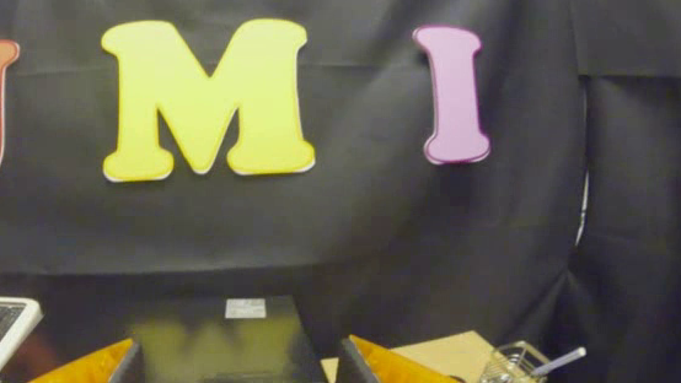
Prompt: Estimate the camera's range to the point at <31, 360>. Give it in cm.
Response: approx. 27 cm

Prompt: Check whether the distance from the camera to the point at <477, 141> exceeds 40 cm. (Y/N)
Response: Y

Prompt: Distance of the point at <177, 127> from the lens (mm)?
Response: approx. 587 mm

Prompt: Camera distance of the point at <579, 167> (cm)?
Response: approx. 88 cm

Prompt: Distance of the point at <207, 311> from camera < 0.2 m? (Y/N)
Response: N

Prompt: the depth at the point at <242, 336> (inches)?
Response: approx. 15 in

